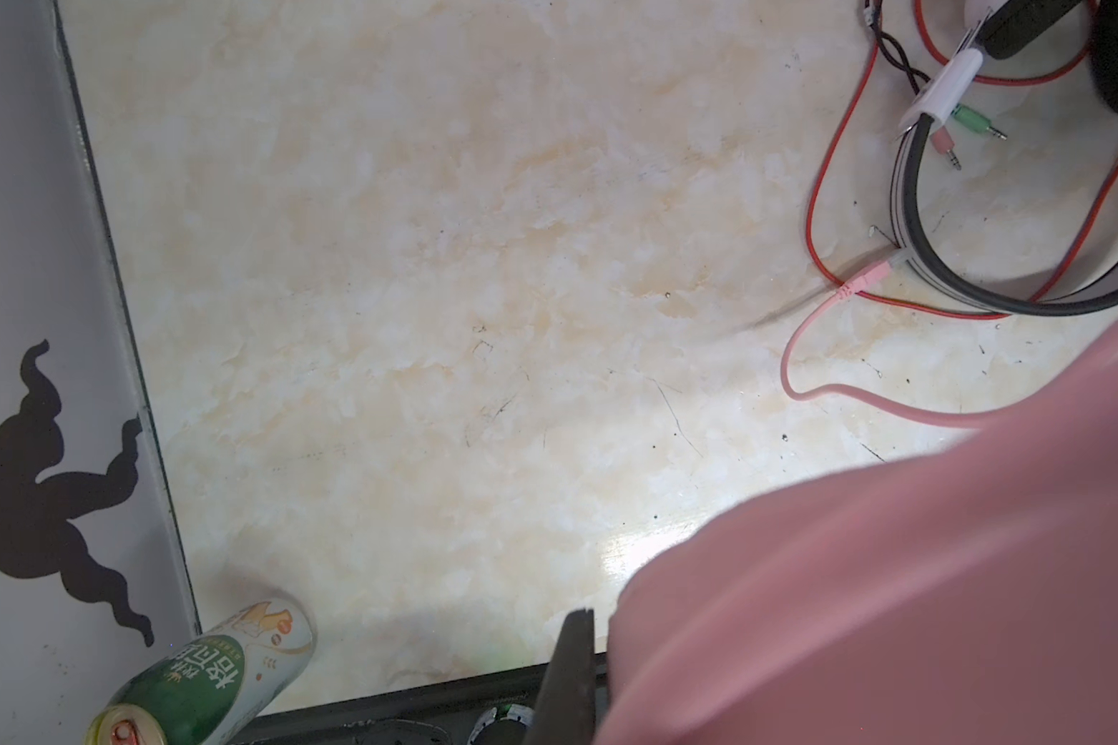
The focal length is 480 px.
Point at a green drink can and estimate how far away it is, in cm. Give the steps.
Pixel: (183, 706)
Edge pixels: (169, 656), (229, 738)
Apparent span = sqrt((229 - 169)^2 + (738 - 656)^2) = 102 px
True span: about 6.1 cm
Distance = focal length * true span / apparent span = 480 * 6.1 / 102 = 28.7 cm
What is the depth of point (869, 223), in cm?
32.8
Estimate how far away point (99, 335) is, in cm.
43.1
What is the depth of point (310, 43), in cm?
37.1
